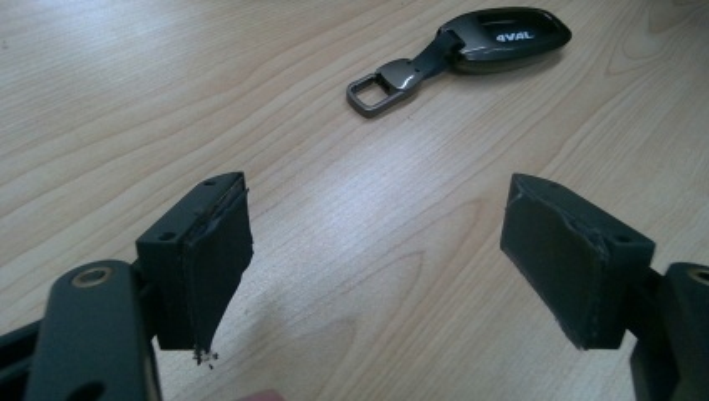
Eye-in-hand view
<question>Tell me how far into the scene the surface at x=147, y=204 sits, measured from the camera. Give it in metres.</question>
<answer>Around 0.14 metres.</answer>
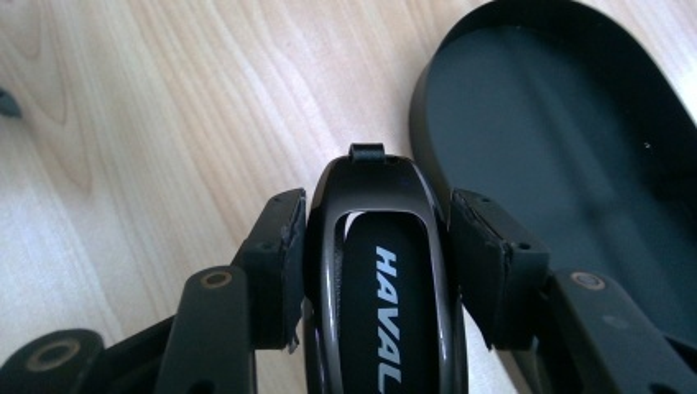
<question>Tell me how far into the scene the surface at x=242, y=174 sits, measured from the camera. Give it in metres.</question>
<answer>Around 0.20 metres.</answer>
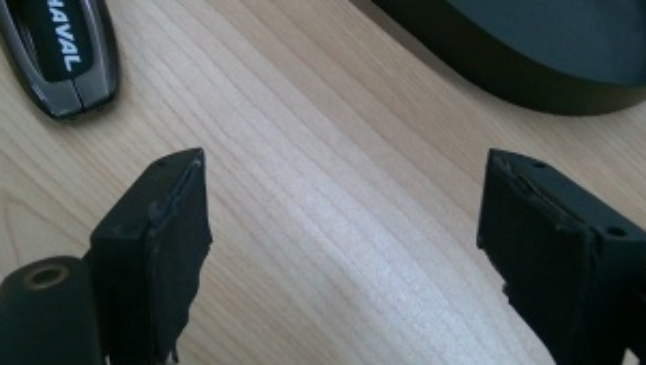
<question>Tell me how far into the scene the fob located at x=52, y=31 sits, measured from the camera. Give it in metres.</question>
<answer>Around 0.17 metres.</answer>
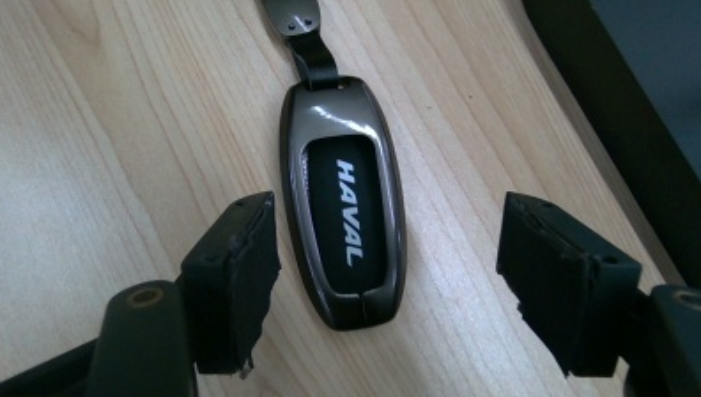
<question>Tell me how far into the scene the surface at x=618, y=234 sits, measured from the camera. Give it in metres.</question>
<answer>Around 0.16 metres.</answer>
